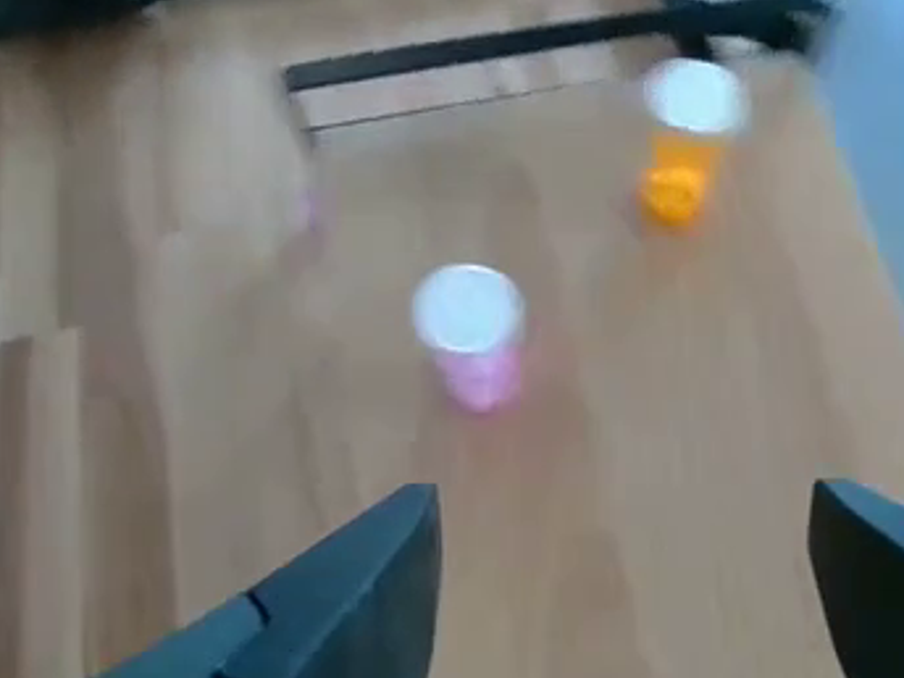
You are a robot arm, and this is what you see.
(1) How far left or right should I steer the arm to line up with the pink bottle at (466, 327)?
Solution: The sideways correction needed to align the end effector with the pink bottle at (466, 327) is 3.6 centimeters to the left.
